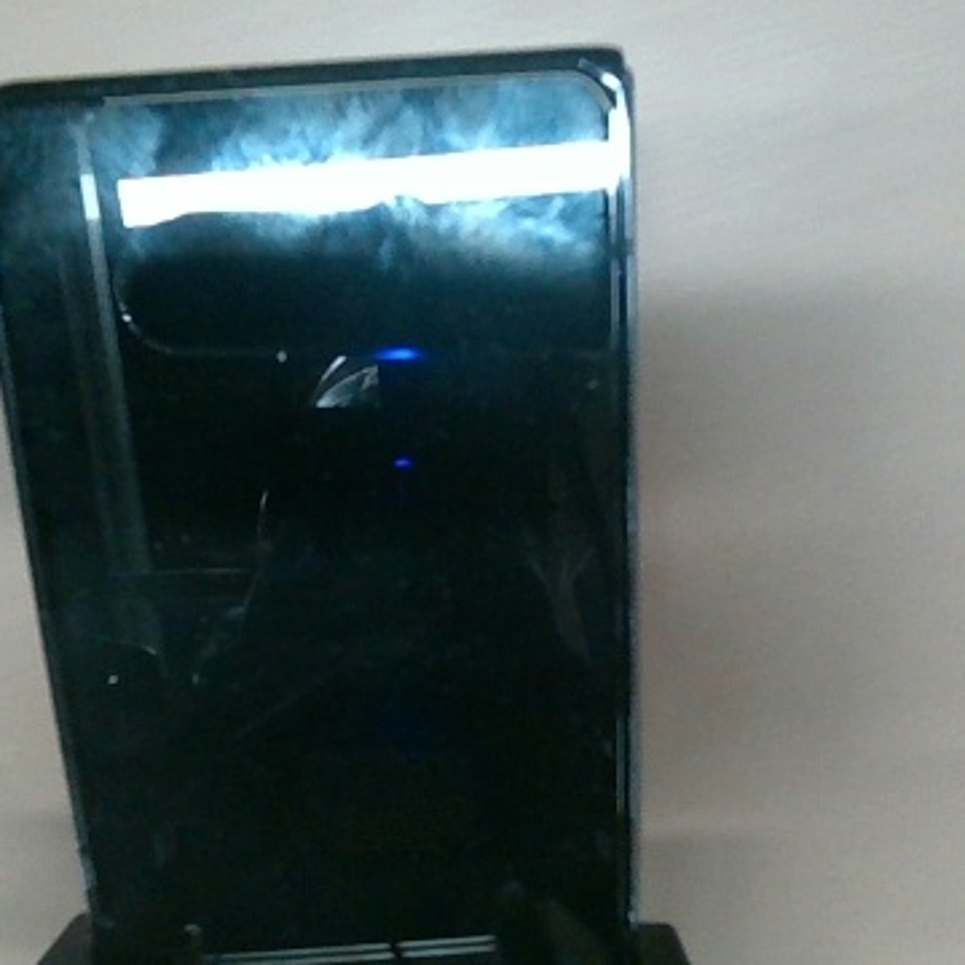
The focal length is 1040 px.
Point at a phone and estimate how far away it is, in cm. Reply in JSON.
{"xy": [312, 304], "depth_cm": 10.9}
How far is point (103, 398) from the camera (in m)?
0.112
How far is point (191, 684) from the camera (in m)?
0.121
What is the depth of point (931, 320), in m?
0.149
